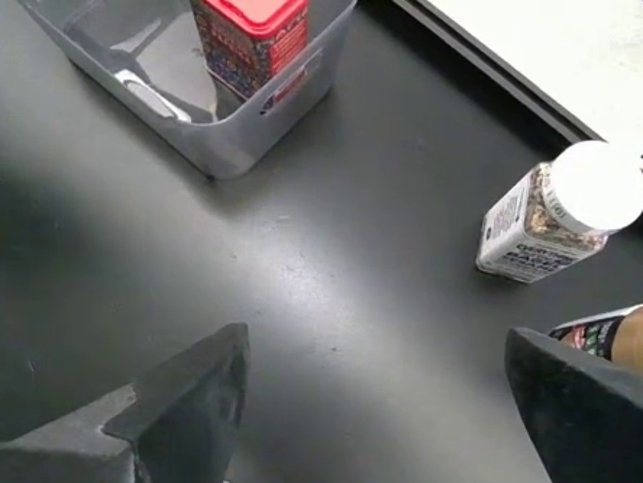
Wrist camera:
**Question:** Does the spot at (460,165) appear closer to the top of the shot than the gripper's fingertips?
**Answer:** yes

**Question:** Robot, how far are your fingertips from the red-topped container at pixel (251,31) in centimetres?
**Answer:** 22.1 centimetres

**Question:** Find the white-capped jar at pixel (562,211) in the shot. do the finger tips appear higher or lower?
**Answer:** lower

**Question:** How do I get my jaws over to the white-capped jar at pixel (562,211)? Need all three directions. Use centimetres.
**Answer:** right: 9.5 centimetres, up: 0.4 centimetres, forward: 11.7 centimetres

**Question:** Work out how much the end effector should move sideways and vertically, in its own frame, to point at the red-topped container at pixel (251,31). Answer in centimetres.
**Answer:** left: 5.7 centimetres, up: 8.7 centimetres

